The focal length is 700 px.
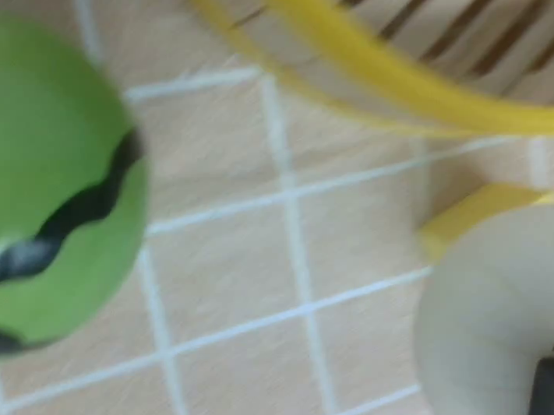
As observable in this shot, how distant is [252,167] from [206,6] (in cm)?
4.9

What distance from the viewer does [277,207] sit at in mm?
223

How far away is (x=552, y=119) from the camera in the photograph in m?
0.175

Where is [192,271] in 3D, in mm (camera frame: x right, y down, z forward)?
(-26, 20, 217)

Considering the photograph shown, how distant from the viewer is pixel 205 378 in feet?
0.729

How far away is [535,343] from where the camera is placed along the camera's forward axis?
10.9cm

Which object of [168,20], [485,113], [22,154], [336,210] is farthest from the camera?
[336,210]

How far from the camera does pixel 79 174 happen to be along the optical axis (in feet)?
0.455

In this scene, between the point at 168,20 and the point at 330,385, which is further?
the point at 330,385

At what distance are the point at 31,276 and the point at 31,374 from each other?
82 mm

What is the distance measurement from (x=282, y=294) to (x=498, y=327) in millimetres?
120

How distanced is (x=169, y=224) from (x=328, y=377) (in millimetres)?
75

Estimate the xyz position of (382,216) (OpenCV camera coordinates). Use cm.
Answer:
(3.6, 0.3, 23.5)

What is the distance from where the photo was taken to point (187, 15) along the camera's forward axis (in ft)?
0.682

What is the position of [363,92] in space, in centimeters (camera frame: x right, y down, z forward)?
(2.2, -2.9, 17.5)

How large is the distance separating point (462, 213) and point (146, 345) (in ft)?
0.362

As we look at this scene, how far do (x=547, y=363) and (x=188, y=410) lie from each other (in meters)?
0.139

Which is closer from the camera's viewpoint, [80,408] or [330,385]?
[80,408]

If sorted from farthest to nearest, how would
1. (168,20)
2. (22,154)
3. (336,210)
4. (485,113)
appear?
(336,210)
(168,20)
(485,113)
(22,154)

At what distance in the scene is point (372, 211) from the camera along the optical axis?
0.233m

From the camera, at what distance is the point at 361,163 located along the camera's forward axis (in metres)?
0.230

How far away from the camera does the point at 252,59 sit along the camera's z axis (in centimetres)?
21.1

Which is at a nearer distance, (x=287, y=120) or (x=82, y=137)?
(x=82, y=137)
